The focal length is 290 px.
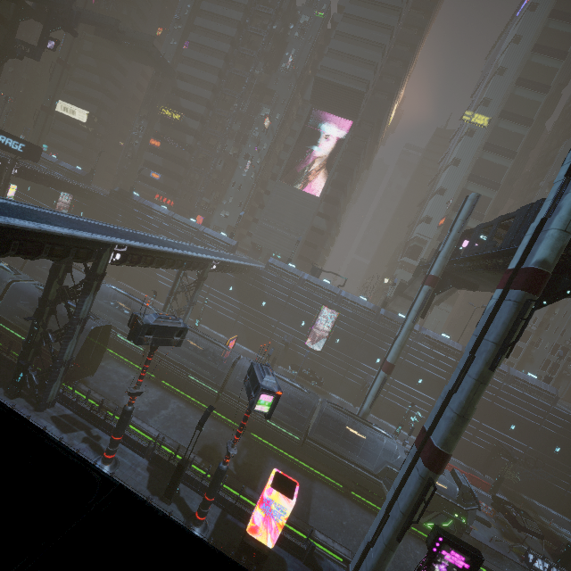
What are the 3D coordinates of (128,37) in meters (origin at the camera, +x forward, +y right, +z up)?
(46.31, -25.54, 40.16)

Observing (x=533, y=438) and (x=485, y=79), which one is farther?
(x=485, y=79)

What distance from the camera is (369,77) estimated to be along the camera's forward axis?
155 feet

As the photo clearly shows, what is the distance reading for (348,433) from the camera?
25.3 m

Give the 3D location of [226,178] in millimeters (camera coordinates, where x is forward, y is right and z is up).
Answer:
(60781, -12631, 22698)

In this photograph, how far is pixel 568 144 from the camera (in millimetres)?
53312

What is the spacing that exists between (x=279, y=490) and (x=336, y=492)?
42.3ft

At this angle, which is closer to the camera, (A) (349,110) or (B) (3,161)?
(B) (3,161)

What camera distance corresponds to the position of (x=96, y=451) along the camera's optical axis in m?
17.1

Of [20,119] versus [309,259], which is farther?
[20,119]

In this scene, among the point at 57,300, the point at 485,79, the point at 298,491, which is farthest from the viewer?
the point at 485,79

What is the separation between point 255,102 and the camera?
55.6 m

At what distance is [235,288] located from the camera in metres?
44.0

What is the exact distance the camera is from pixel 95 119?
63281mm

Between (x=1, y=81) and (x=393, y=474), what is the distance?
4406 inches

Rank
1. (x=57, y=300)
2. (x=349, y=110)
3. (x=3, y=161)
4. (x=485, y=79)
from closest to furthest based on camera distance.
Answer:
(x=57, y=300), (x=3, y=161), (x=349, y=110), (x=485, y=79)

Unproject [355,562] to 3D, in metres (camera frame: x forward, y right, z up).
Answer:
(15.37, 3.77, -14.91)

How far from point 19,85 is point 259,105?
62.7 meters

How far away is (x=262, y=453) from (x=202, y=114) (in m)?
57.7

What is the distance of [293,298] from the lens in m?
42.1

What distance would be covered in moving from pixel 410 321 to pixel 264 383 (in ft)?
58.8

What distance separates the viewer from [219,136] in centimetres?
5522

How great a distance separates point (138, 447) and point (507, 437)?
4332cm
